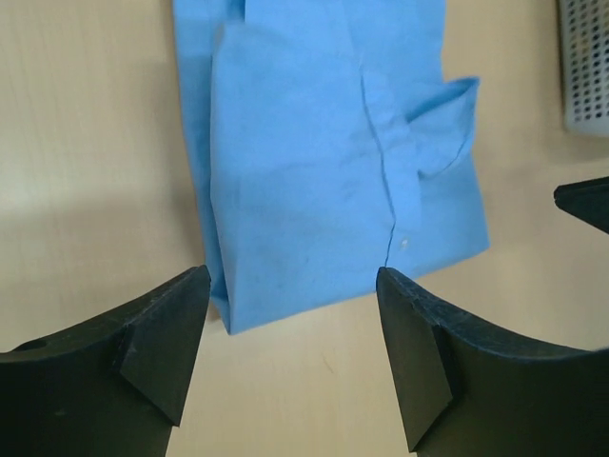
The point at (290, 163) is at a depth of nine inches.
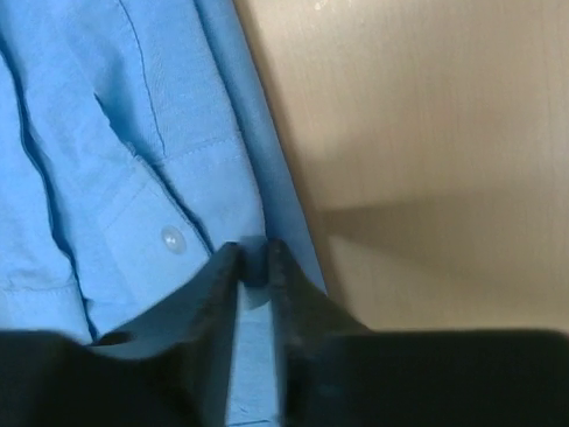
The point at (89, 81) is at a depth of seven inches.
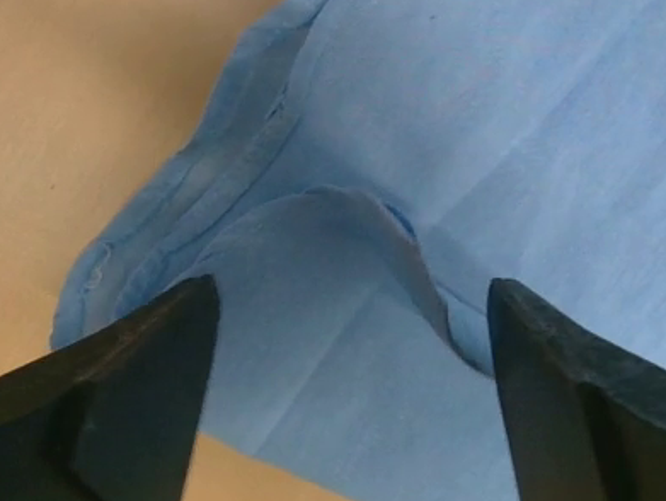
The point at (382, 380) is at a depth of seven inches.
